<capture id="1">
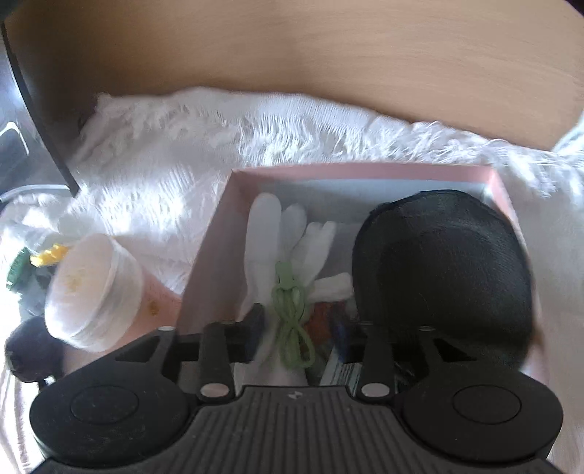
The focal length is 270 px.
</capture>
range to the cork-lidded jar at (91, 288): 11.6 centimeters
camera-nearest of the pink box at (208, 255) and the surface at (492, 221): The surface at (492, 221)
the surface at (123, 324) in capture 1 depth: 12.6 centimeters
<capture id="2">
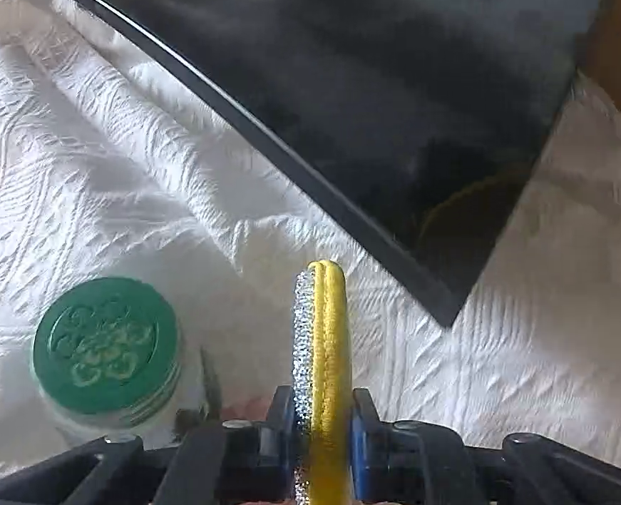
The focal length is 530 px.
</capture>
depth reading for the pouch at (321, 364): 12.0 centimeters
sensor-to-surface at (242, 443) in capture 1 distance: 4.1 centimeters
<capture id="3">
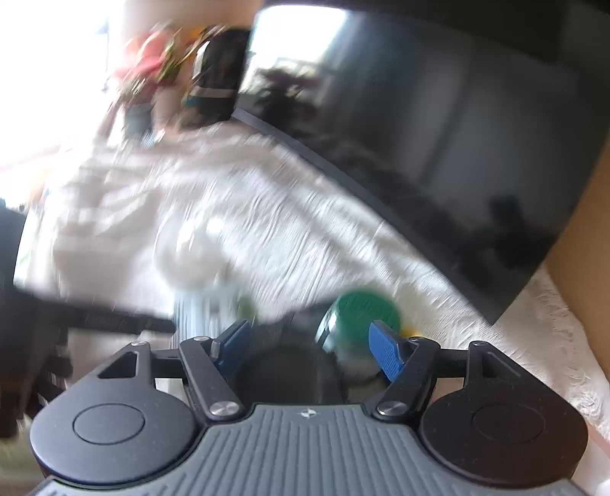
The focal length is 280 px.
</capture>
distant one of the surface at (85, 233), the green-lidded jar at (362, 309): The surface at (85, 233)
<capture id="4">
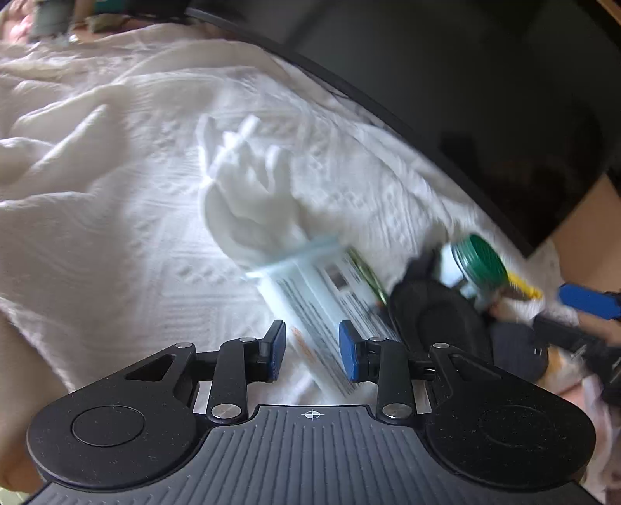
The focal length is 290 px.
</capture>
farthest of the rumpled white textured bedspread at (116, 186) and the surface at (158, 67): The surface at (158, 67)
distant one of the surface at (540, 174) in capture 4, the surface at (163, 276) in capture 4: The surface at (540, 174) in capture 4
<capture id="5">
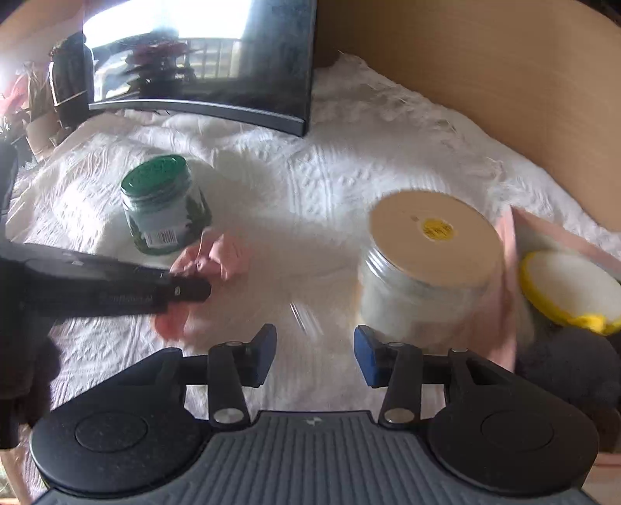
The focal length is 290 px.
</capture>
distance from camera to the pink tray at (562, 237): 19.3 centimeters
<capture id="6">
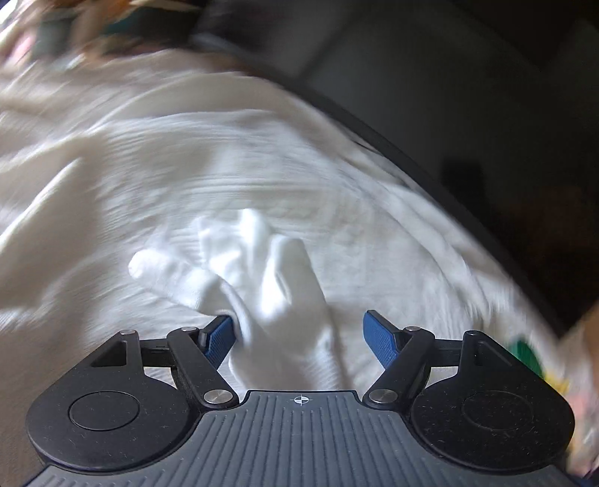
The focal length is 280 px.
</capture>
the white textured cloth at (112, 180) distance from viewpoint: 17.1 centimeters
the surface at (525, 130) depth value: 20.5 centimeters
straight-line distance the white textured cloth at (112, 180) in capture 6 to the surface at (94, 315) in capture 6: 10.4 centimeters
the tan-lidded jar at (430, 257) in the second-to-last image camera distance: 12.7 centimeters
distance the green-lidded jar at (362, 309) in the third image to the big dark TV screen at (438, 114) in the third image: 22.7 centimeters
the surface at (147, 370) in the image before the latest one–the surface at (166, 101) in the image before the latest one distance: 40.6 centimeters
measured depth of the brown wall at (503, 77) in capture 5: 20.8 centimeters
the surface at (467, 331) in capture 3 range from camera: 29.9 centimeters
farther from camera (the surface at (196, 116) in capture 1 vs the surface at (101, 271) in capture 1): The surface at (196, 116) in capture 1
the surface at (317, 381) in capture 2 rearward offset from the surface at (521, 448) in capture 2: 3.6 centimeters
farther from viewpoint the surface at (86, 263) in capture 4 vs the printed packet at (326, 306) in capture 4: The printed packet at (326, 306) in capture 4
